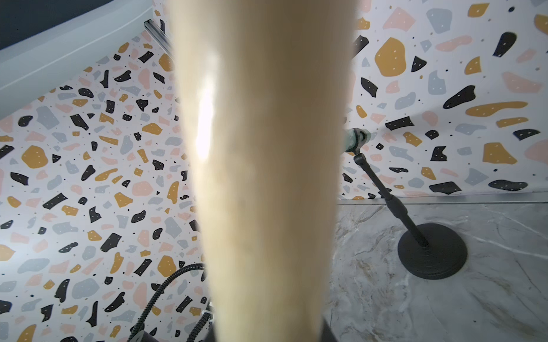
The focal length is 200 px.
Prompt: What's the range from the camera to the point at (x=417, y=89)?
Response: around 389 millimeters

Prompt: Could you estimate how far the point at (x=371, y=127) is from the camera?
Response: around 504 millimeters

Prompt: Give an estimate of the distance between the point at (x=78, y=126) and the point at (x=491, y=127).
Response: around 1068 millimeters

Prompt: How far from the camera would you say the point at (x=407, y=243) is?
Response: around 444 millimeters

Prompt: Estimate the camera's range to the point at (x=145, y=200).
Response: around 686 millimeters

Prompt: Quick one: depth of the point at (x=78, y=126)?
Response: around 634 millimeters

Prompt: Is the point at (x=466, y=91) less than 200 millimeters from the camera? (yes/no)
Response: no

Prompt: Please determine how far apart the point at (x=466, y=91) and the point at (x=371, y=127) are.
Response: around 179 millimeters

